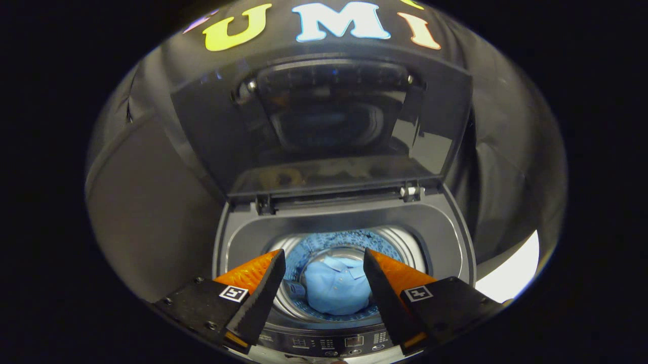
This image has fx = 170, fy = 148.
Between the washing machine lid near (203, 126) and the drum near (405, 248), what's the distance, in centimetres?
approx. 36.2 centimetres
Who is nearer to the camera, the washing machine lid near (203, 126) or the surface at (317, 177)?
the washing machine lid near (203, 126)
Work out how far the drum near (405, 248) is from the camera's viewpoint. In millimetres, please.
approx. 244 millimetres
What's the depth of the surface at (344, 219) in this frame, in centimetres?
approx. 25.6 centimetres
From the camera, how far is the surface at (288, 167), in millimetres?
approx. 214 millimetres
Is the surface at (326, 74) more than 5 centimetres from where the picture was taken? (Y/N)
Y
